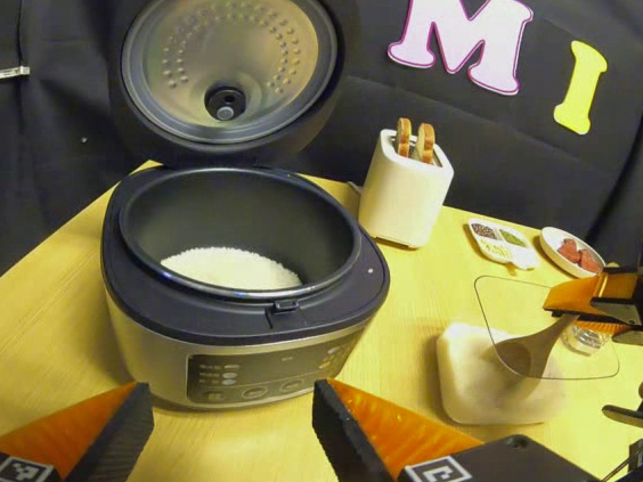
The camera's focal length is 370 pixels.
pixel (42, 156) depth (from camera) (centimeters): 69
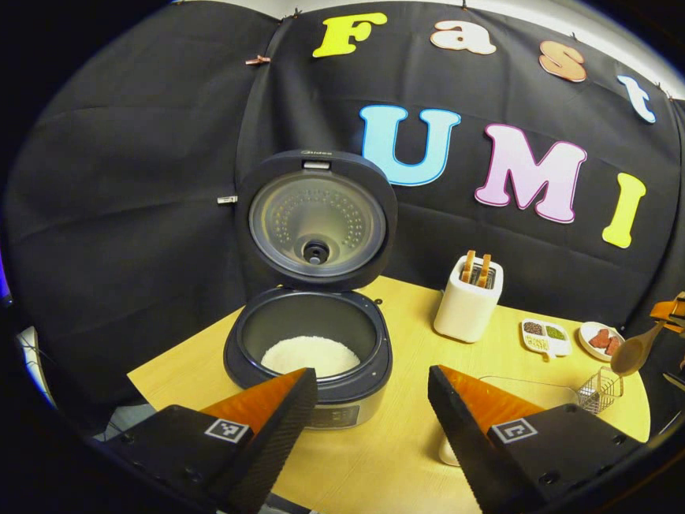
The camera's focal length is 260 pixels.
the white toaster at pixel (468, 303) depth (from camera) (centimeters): 48
